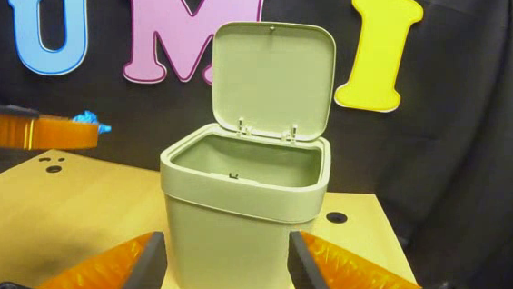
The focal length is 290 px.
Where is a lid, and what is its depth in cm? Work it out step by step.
Position in the image: (274, 57)
Opposite edges: (212, 75), (332, 84)
Apparent span = √((332 − 212)² + (84 − 75)²) = 120 px
Real span ≈ 19.2 cm
Distance from the camera = focal length × real span ÷ apparent span = 290 × 19.2 ÷ 120 = 46.4 cm
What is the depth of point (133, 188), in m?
0.734
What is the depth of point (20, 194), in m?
0.616
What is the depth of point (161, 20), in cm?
61.8
